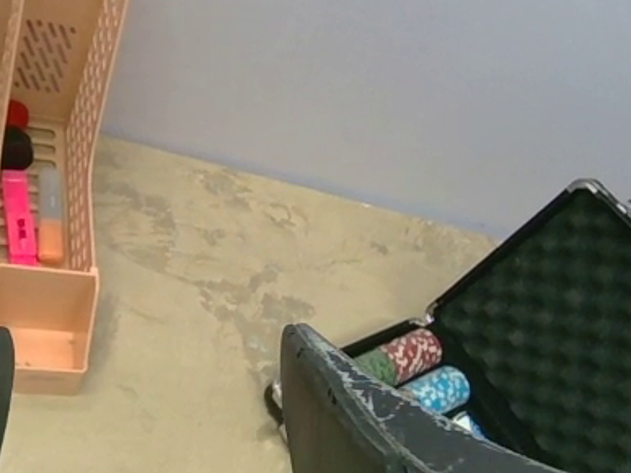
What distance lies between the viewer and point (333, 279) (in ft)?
2.58

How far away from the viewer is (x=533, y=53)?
2.511 ft

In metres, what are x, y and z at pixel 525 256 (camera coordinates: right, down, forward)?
(0.190, 0.019, 0.702)

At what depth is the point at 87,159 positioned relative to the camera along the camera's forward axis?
0.61 m

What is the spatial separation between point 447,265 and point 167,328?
0.39m

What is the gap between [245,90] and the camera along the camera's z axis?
2.454 feet

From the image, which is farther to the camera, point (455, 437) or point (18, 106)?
point (18, 106)

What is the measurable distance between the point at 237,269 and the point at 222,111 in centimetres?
17.6

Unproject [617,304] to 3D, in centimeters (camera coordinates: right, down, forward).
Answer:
(25.3, 5.8, 65.9)

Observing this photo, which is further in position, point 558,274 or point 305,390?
point 558,274

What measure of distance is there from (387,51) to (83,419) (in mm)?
465

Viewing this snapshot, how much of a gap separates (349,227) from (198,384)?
1.012 feet

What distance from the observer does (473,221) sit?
37.81 inches

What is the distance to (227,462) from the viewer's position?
1.933ft

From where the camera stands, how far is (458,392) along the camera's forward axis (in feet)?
2.31

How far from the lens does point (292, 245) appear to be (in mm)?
792

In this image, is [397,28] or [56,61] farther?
[397,28]

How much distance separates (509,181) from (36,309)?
1.969 ft

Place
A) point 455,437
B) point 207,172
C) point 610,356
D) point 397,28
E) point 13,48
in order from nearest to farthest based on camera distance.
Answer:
point 455,437 → point 13,48 → point 610,356 → point 397,28 → point 207,172

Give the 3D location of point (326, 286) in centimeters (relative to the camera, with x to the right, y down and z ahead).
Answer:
(0.8, 5.4, 77.7)

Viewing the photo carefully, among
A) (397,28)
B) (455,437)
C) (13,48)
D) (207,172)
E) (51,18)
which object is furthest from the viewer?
(207,172)

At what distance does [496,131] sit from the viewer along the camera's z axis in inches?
33.28

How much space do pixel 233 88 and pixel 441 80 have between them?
0.720 feet
